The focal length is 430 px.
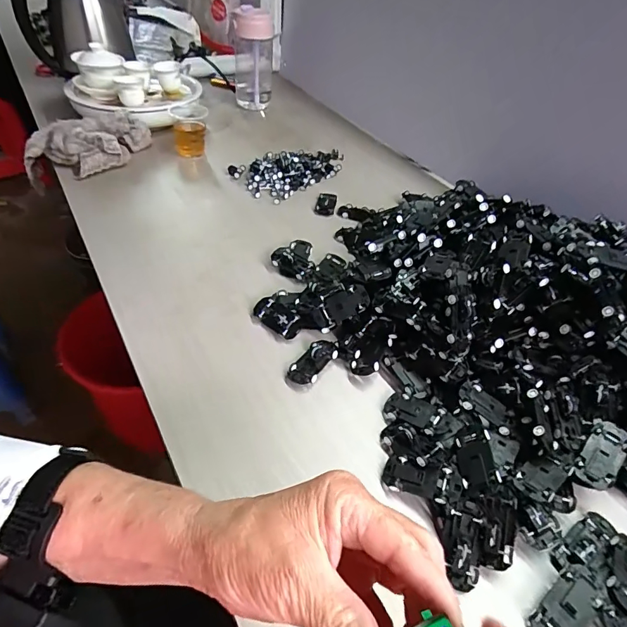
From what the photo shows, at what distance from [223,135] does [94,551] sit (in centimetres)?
80.2

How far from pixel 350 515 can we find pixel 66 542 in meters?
0.159

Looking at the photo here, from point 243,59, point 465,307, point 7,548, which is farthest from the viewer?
point 243,59

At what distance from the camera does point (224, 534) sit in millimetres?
206

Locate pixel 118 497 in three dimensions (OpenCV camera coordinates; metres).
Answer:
(-0.108, 0.102, 0.240)

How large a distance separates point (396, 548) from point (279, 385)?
26.6cm

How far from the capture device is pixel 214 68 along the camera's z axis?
1.023 meters

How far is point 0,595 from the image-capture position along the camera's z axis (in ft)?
0.816

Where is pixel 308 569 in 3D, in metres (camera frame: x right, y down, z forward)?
(-0.002, 0.113, 0.191)

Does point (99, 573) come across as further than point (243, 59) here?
No

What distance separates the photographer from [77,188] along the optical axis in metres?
0.700

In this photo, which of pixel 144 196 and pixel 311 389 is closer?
pixel 311 389

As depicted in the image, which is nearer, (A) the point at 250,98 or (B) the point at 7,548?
(B) the point at 7,548

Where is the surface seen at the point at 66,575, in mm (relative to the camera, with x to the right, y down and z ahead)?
(-142, 150, 248)

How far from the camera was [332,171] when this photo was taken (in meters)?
0.765

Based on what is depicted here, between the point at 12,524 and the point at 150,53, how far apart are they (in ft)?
4.005

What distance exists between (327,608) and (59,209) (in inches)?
77.65

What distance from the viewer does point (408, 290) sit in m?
0.453

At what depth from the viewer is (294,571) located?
0.618ft

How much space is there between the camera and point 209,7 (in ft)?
3.826

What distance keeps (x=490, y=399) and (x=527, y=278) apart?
124 mm

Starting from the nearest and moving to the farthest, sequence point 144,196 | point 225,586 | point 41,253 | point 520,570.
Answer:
point 225,586 < point 520,570 < point 144,196 < point 41,253

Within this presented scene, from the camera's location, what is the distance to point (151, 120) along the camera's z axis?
778 mm
